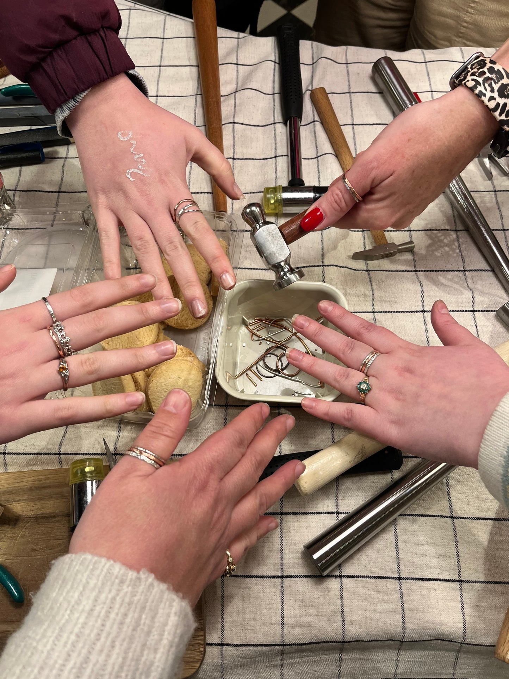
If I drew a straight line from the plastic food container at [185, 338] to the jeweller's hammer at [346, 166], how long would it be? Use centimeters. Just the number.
23.6

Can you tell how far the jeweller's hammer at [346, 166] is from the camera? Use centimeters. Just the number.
56.6

